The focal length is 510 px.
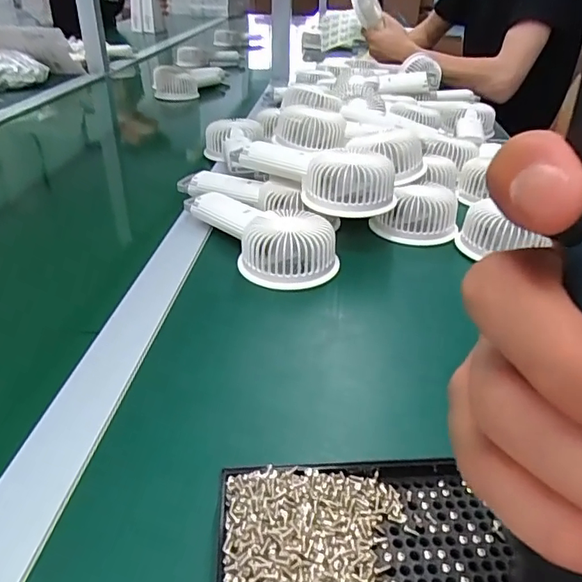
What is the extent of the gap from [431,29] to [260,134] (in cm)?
91.3

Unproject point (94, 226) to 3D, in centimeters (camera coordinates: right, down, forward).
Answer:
(-49.9, -16.4, 128.6)

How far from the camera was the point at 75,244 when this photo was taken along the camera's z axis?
1283 mm

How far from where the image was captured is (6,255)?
1192mm

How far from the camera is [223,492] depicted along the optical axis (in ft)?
0.782

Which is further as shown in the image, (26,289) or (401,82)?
(26,289)

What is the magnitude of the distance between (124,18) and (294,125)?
1.797 metres

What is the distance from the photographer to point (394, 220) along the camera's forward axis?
507mm

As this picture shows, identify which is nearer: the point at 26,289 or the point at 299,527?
the point at 299,527

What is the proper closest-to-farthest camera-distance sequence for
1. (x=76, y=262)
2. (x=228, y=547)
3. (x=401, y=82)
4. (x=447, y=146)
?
(x=228, y=547) → (x=447, y=146) → (x=401, y=82) → (x=76, y=262)

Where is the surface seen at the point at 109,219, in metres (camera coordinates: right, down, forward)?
(-0.467, -0.182, 1.302)

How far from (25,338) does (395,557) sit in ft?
4.123

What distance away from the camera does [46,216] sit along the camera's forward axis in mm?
1209

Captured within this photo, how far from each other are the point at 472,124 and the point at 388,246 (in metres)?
0.392

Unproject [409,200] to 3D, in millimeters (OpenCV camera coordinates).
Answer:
(116, -88, 499)

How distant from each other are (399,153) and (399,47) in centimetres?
77.4

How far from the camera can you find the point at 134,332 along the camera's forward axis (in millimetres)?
550

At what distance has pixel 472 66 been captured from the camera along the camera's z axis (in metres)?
1.037

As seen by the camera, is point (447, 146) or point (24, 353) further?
point (24, 353)

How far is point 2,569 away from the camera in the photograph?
0.518m

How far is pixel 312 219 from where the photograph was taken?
0.457 meters

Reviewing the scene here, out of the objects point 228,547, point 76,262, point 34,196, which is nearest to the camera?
point 228,547

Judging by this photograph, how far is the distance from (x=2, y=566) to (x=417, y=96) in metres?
0.884
